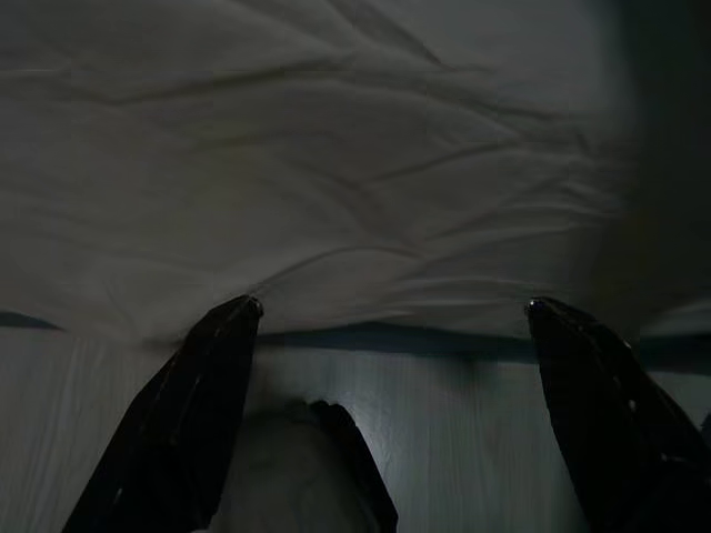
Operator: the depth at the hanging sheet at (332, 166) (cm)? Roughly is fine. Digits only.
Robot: 17
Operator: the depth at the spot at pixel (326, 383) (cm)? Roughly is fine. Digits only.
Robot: 51
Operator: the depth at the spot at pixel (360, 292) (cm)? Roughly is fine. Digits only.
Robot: 25
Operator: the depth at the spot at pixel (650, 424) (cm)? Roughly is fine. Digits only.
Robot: 7
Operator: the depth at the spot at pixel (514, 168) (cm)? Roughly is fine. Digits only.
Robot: 17
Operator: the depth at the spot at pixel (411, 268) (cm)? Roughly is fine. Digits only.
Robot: 23
